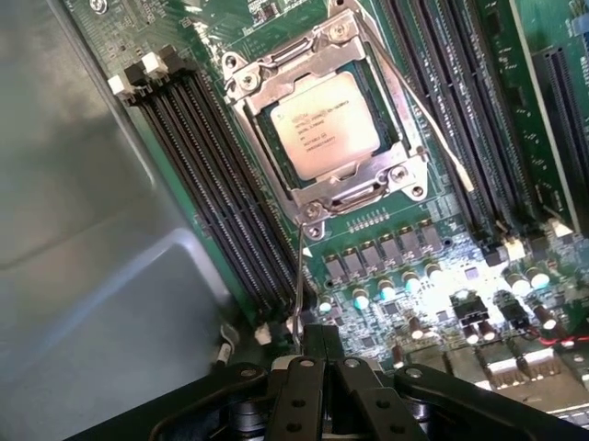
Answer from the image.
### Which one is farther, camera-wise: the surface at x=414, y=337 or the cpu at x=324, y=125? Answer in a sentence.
For the surface at x=414, y=337 versus the cpu at x=324, y=125, the deeper object is the surface at x=414, y=337.

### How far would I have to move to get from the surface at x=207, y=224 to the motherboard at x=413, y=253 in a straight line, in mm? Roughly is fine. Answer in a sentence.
Going straight from the surface at x=207, y=224 to the motherboard at x=413, y=253 covers 112 mm.

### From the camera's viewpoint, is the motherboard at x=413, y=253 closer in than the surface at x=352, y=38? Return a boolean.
false

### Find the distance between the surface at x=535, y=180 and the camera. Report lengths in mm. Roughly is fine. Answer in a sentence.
Measured from the camera, the surface at x=535, y=180 is 163 mm away.

